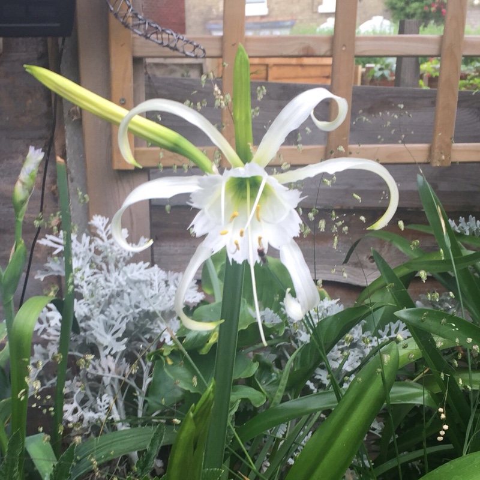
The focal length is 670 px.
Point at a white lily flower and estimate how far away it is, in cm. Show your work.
Location: (249, 200)
Opposite edges: (114, 217), (395, 186)
Size in the image = sqrt((395 - 114)^2 + (217 - 186)^2) = 283 px
True size: about 16.6 cm
Distance from the camera = focal length * true size / size in the image = 670 * 16.6 / 283 = 39.3 cm
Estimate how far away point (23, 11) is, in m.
0.589
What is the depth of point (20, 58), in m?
0.674
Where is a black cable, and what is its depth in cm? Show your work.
Location: (45, 180)
Opposite edges: (21, 305), (64, 36)
Size in the image = sqrt((64 - 21)^2 + (305 - 36)^2) = 272 px
True size: about 28.0 cm
Distance from the camera = focal length * true size / size in the image = 670 * 28.0 / 272 = 69.0 cm
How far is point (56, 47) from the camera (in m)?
0.665
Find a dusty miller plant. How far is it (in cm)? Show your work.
Location: (107, 327)
Opposite edges: (100, 422), (107, 219)
Size in the image = sqrt((107 - 100)^2 + (422 - 219)^2) = 203 px
True size: about 17.8 cm
Distance from the camera = focal length * true size / size in the image = 670 * 17.8 / 203 = 58.7 cm
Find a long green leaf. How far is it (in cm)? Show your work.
Location: (66, 306)
Opposite edges: (59, 457), (63, 162)
Size in the image = sqrt((63 - 59)^2 + (457 - 162)^2) = 295 px
True size: about 20.4 cm
Distance from the camera = focal length * true size / size in the image = 670 * 20.4 / 295 = 46.3 cm
